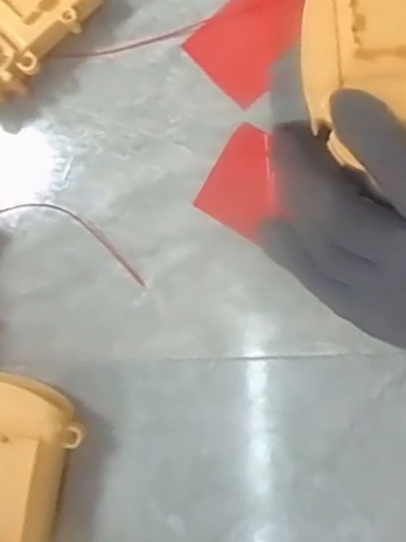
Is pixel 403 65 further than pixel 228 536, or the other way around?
pixel 228 536

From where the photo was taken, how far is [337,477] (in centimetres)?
30.7

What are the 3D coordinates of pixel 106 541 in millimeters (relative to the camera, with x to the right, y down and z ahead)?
(-40, 110, 320)

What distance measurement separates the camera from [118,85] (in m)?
0.323

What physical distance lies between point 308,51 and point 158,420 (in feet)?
0.569

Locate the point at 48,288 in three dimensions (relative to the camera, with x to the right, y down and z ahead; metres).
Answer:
(-0.072, 0.006, 0.326)

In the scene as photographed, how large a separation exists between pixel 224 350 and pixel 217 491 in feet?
0.187

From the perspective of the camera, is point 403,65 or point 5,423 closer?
point 403,65

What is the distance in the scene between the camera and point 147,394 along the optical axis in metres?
0.319

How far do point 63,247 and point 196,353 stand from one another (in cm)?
7.9

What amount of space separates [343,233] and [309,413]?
91 mm

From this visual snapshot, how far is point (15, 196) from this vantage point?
0.327 meters

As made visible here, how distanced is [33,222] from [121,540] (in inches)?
5.58

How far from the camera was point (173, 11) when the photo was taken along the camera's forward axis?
32.1cm

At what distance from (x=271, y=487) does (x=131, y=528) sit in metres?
0.062

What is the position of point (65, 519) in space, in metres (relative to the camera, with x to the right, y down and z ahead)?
(-0.058, 0.101, 0.321)

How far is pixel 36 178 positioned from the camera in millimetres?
327

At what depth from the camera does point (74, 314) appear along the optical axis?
0.324m

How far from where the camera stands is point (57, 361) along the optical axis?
0.324 meters

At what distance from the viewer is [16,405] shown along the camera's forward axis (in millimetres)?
296
